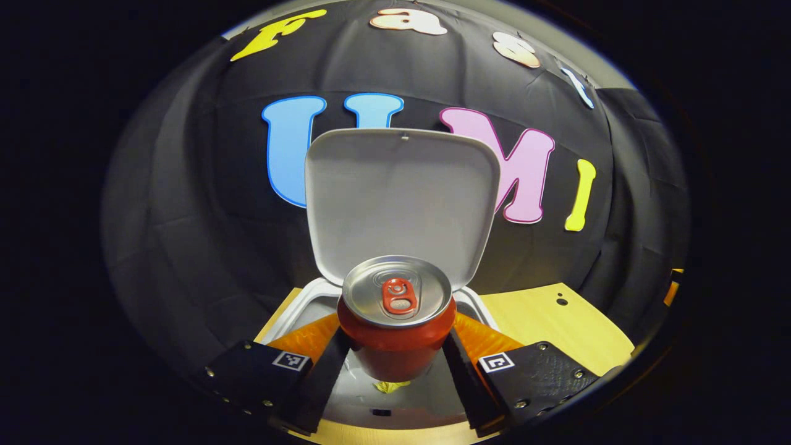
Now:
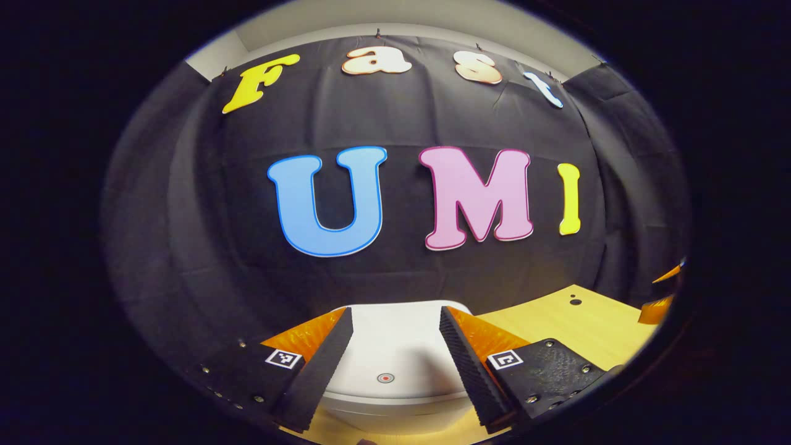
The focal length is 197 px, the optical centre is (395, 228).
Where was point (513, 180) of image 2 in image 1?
[533, 162]
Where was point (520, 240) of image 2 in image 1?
[526, 225]
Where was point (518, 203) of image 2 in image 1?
[534, 186]
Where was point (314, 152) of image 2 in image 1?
[319, 94]
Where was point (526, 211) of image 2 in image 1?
[539, 197]
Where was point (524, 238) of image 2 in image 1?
[531, 224]
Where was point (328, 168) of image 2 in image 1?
[333, 111]
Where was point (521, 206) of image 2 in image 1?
[535, 189]
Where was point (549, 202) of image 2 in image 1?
[561, 193]
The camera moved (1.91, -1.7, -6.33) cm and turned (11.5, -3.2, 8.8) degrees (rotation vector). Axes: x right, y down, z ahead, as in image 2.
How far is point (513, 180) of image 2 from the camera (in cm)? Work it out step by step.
Match in image 1: (533, 162)
Lens distortion: too large to triangulate
Depth by eye ≈ 49.2 cm
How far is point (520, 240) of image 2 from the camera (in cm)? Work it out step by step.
Match in image 1: (526, 225)
Lens distortion: too large to triangulate
Depth by eye ≈ 52.6 cm
